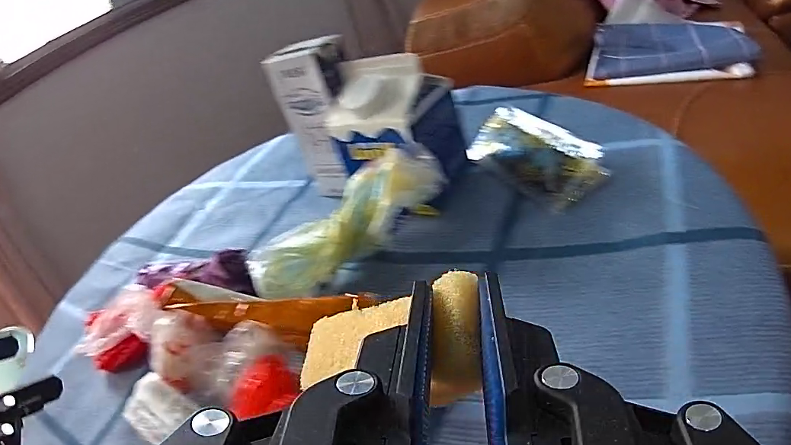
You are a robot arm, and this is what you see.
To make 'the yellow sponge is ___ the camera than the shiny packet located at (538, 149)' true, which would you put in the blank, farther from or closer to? Closer to.
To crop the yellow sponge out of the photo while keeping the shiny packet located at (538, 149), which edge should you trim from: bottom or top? Bottom.
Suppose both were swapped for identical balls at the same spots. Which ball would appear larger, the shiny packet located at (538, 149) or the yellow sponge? The yellow sponge.
